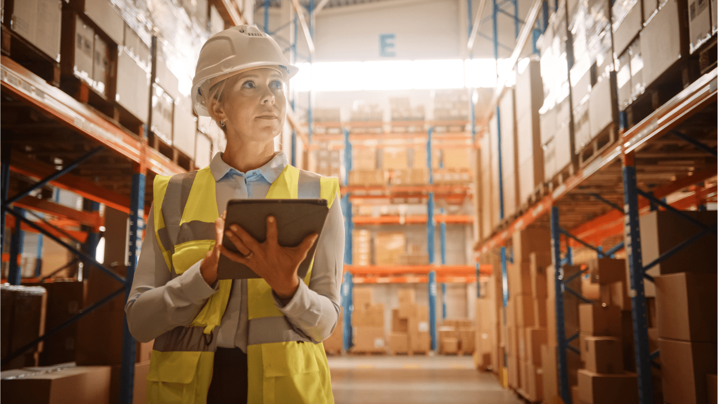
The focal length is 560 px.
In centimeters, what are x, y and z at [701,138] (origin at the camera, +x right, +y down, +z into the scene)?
(270, -50, 440)

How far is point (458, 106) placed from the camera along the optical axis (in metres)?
15.4

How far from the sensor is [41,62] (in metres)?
3.49

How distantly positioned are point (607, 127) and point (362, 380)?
661cm

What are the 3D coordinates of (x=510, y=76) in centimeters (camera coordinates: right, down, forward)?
(225, -186, 827)

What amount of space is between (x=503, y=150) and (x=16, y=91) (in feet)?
23.1

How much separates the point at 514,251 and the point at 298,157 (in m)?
5.12

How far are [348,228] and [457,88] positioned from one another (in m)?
6.56

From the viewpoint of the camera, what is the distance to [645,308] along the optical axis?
4.23 m

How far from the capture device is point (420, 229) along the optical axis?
60.1 feet

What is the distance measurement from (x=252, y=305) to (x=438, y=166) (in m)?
15.5

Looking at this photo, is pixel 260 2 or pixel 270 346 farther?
pixel 260 2

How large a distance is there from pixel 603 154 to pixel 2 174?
523cm

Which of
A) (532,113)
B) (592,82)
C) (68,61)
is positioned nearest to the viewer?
(68,61)

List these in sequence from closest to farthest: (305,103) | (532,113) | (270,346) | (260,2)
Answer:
(270,346) < (532,113) < (260,2) < (305,103)

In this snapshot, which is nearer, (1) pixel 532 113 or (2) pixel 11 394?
(2) pixel 11 394

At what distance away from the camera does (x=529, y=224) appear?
7.99 meters

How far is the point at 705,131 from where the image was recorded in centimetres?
427

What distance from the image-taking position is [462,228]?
1831cm

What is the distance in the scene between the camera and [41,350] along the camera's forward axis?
5059 millimetres

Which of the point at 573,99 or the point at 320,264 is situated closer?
the point at 320,264

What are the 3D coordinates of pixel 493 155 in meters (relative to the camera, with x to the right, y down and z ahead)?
(2.29, -0.79, 9.51)

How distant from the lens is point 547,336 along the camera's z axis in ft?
23.3
